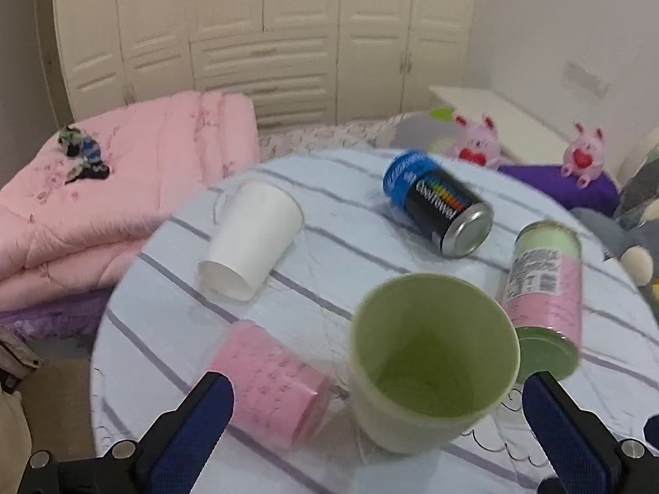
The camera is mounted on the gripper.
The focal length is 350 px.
width of the blue can at column 441, row 206 more than 30 mm?
Answer: yes
Assuming the camera doesn't move, which way should the blue can at column 441, row 206 be pushed sideways so it sits in the horizontal centre of the image?
Answer: left
Left or right: which way does the white paper cup at column 261, row 219 travel to reach the pale green cup at column 432, row 347 in this shot?
Answer: right
Hey, how would you shift the pink can at column 542, row 303 so it ends up where the pale green cup at column 432, row 347 is? Use the camera's left/right, up/down and forward/back. (in millimeters)
Answer: 79 mm left, 24 mm down and 11 mm back
On the image's horizontal axis, does the pink cup at column 280, row 393 fall left or right of the blue can at column 441, row 206?
Answer: left
Considering only the image's vertical axis, to reach the white paper cup at column 261, row 219, which way does the pink can at column 542, row 303 need to move?
Answer: up
Starting at the blue can at column 441, row 206 in the picture, would you move down or up to reach the pale green cup at column 432, row 347?
Answer: down
